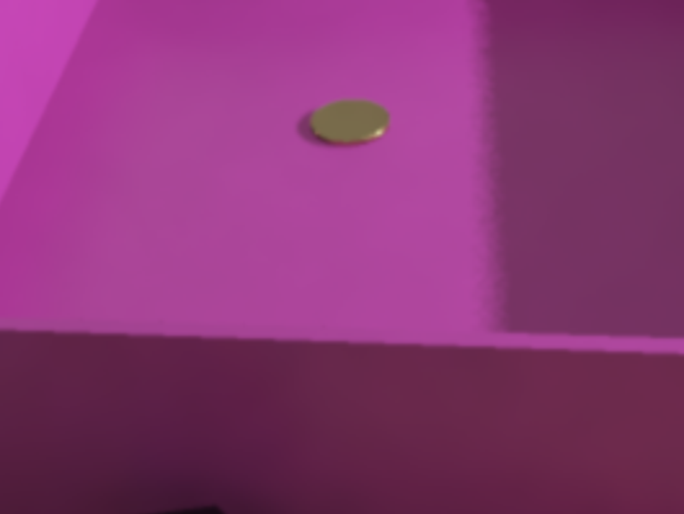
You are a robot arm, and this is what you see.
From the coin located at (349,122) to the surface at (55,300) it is 104 mm.
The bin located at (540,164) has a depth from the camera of 350 mm.
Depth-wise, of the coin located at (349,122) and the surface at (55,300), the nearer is the surface at (55,300).
